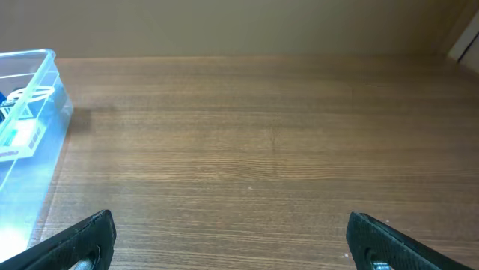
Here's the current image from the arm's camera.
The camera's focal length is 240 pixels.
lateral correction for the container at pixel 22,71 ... left
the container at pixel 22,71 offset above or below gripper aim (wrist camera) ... 6mm up
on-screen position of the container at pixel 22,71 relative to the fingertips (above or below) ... above
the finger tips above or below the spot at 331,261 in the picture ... above
